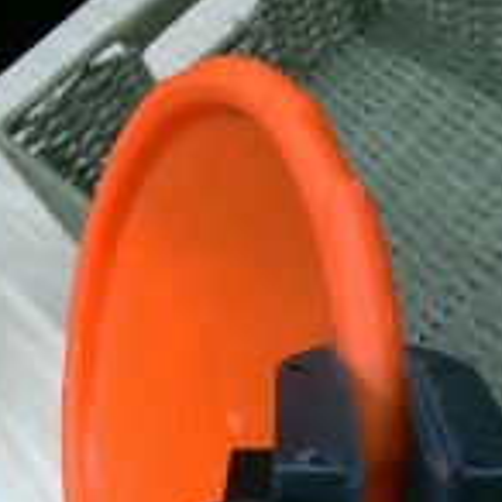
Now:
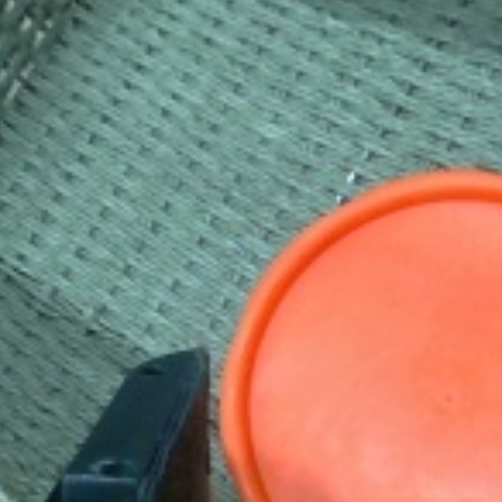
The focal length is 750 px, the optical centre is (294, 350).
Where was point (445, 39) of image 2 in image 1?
out of view
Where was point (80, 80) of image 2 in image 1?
hidden
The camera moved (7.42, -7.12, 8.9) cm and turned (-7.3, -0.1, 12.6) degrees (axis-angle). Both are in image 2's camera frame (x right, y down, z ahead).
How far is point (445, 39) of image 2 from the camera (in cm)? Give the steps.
In image 1: out of view, so can't triangulate
Depth by eye ≈ 29.5 cm
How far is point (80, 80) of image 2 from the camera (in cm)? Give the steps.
In image 1: hidden, so can't triangulate
Depth by eye ≈ 35.9 cm
